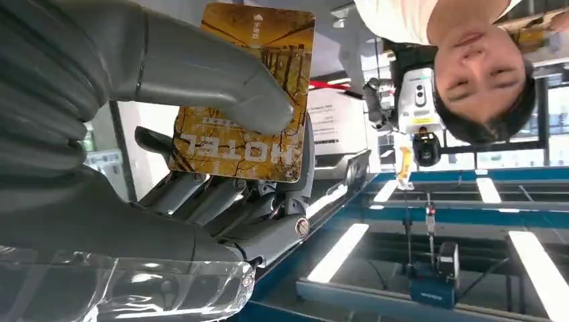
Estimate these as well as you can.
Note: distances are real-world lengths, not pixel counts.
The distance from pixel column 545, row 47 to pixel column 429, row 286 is 1.88 m.
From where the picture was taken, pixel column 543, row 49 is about 2.06 m away.
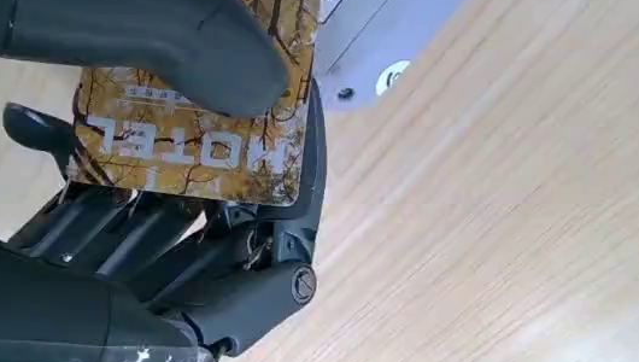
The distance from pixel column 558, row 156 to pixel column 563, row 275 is 0.07 m.
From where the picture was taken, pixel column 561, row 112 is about 0.22 m away.
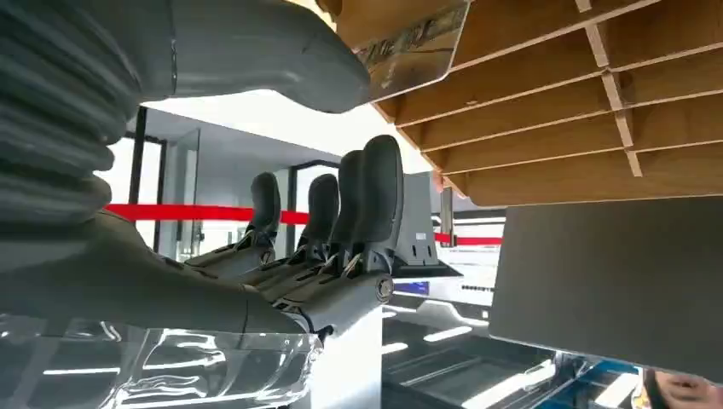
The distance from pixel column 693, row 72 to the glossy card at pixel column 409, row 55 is 0.12 m.
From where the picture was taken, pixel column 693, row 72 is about 0.15 m away.
